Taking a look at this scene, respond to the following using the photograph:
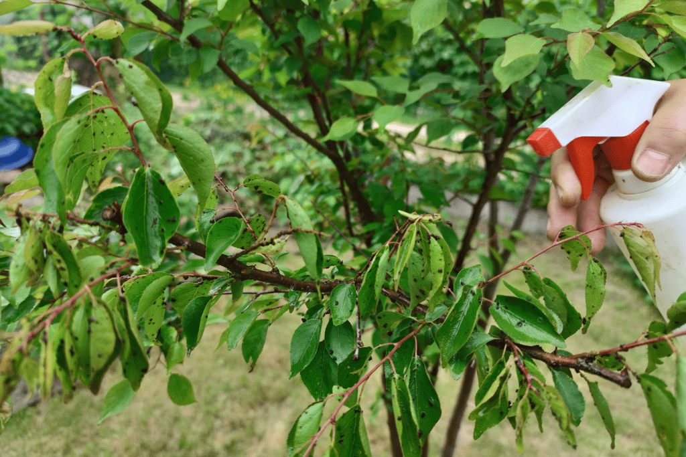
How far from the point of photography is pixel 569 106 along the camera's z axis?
0.55 meters

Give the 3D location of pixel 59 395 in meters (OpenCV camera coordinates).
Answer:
(-1.32, 0.78, 1.83)

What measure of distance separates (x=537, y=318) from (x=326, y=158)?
228 centimetres

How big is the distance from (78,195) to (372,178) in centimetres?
102

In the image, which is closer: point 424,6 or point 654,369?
point 654,369

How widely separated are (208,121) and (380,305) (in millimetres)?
4001

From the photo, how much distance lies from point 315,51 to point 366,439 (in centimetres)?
105

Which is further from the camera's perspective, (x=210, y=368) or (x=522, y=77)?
(x=210, y=368)

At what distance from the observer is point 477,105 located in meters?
0.84

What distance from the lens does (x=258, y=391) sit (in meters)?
1.76

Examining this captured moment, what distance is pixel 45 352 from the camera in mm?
308

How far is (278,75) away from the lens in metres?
1.23

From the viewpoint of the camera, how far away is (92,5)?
958 mm

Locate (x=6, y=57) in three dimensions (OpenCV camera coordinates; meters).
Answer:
(-3.42, -1.73, 3.98)

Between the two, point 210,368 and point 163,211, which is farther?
point 210,368

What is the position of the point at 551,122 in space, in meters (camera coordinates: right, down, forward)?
(0.28, -0.14, 0.53)

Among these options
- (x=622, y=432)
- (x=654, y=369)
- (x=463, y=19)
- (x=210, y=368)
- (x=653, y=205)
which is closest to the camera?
(x=654, y=369)

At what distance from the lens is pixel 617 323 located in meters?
2.26

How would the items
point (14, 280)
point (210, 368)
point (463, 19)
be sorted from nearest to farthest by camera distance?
point (14, 280)
point (463, 19)
point (210, 368)

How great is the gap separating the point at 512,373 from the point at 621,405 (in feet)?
2.17

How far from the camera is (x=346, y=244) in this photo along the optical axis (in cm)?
100

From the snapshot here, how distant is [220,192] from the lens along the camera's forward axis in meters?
2.79

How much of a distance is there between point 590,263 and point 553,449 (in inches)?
59.5
